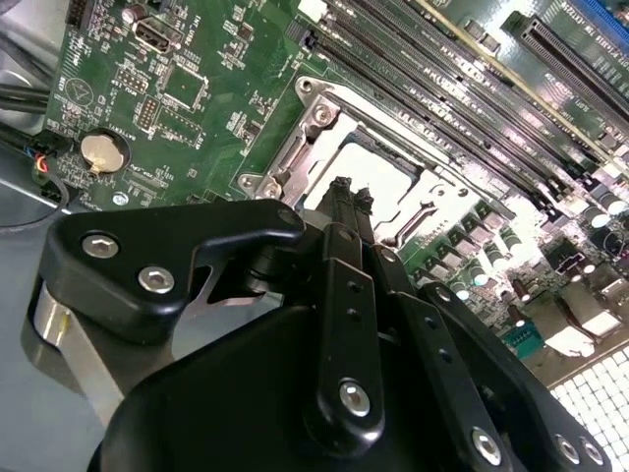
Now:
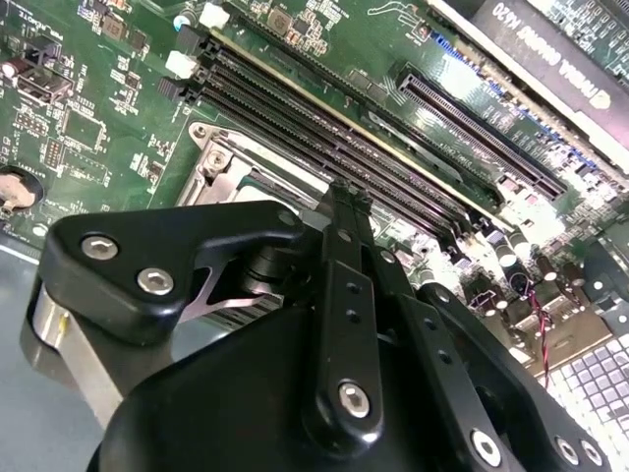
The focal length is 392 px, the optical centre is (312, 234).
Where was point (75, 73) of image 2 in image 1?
[186, 24]
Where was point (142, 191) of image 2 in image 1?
[234, 153]
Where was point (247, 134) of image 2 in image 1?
[353, 89]
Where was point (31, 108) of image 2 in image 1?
[134, 63]
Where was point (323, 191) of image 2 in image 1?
[422, 150]
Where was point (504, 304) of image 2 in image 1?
[591, 268]
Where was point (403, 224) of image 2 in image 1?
[497, 186]
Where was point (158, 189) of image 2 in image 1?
[252, 151]
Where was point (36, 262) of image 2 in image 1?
hidden
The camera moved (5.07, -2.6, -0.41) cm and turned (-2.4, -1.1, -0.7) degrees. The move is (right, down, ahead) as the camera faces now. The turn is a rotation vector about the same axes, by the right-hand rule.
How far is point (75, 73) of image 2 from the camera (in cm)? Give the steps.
In image 1: (186, 24)
Lens distortion: small
Without the rotation = (186, 24) rotated by (2.4, 1.1, 0.7) degrees = (194, 2)
Disparity in x = 194 - 75 = 119 px
Pixels from centre = 194 - 312 = -118 px
Depth = (focal length * move right - pixels from centre * move ahead) / disparity = (392 * 5.07 - (-118) * (-0.41)) / 119 = (1987.44 - 48.38) / 119 = 1939.06 / 119 = 16.3 cm
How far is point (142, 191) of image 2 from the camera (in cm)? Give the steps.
In image 1: (234, 153)
Lens distortion: small
Without the rotation = (234, 153) rotated by (2.4, 1.1, 0.7) degrees = (242, 135)
Disparity in x = 242 - 142 = 100 px
Pixels from centre = 242 - 312 = -70 px
Depth = (focal length * move right - pixels from centre * move ahead) / disparity = (392 * 5.07 - (-70) * (-0.41)) / 100 = (1987.44 - 28.7) / 100 = 1958.74 / 100 = 19.6 cm
